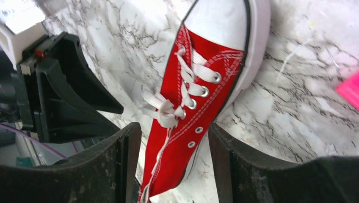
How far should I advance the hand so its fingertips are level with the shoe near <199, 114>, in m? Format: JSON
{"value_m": 0.017}

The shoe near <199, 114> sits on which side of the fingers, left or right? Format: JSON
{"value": "right"}

